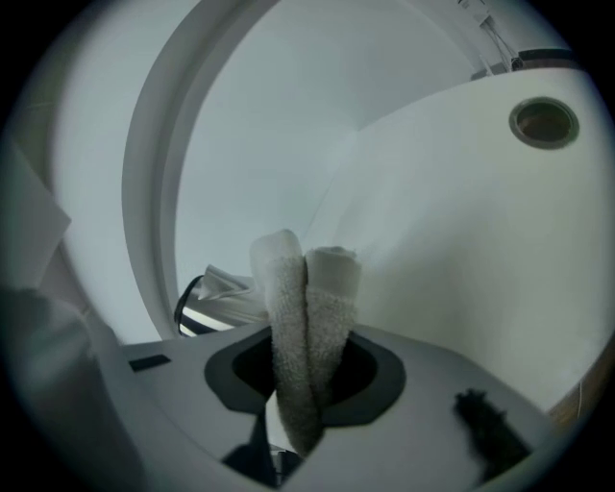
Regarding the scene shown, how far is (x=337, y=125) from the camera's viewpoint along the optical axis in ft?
1.323

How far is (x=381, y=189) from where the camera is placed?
0.214 m

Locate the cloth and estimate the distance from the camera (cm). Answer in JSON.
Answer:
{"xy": [332, 289], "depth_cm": 7.8}

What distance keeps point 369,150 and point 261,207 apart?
391mm

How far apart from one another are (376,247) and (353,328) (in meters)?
0.138

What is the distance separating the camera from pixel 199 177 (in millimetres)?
427

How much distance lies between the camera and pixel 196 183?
0.434 meters

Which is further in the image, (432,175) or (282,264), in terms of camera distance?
(432,175)

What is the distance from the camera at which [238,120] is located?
0.362m

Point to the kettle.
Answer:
(194,316)

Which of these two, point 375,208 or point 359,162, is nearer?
point 375,208

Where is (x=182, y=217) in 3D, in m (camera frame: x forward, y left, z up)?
(0.483, 0.519, 0.109)

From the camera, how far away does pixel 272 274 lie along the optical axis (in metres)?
0.085

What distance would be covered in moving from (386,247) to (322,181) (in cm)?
39.4

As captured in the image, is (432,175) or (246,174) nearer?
(432,175)

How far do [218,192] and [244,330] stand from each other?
538 mm

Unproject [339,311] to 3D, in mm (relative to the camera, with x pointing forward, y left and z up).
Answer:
(74, -17, -37)

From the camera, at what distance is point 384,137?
0.238 meters

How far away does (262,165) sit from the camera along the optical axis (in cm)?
44.3
